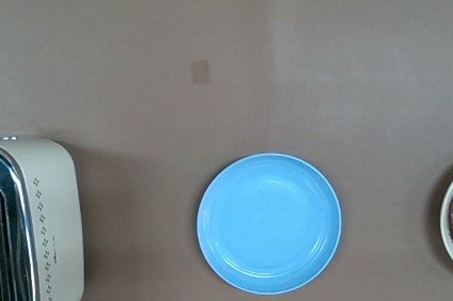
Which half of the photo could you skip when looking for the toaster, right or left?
right

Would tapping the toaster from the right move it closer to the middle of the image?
no

